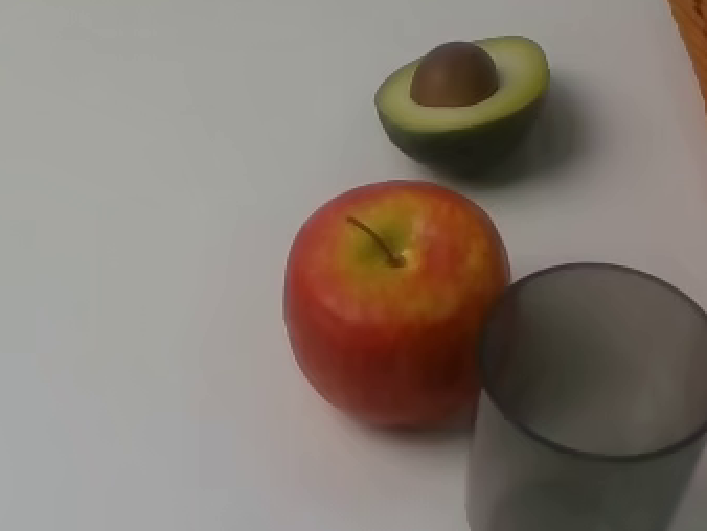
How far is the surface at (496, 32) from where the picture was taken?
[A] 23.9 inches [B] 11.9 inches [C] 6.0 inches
[A]
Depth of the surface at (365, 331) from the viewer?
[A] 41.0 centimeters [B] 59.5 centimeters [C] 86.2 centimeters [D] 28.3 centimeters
[A]
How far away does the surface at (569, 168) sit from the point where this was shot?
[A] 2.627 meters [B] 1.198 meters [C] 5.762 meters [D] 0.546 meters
[D]
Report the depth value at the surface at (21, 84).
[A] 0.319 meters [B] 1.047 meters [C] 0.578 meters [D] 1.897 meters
[C]
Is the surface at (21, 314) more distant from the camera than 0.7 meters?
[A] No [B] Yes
[A]
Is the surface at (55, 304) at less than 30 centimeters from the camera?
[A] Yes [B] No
[B]
